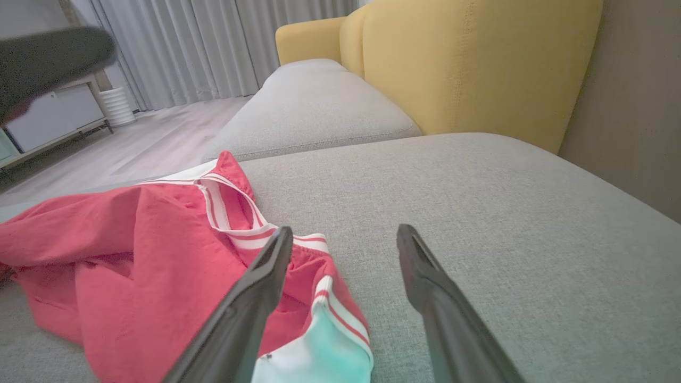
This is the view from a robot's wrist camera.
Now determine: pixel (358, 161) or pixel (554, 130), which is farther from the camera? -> pixel (554, 130)
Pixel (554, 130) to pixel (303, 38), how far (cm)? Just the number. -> 250.9
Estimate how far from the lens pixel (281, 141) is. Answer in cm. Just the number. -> 60.2
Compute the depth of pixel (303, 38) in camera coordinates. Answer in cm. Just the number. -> 244.9
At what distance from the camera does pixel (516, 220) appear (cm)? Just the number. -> 23.6
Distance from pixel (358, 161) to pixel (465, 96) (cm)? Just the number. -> 34.0
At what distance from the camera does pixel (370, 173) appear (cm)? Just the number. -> 33.5
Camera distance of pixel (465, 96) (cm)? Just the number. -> 54.6
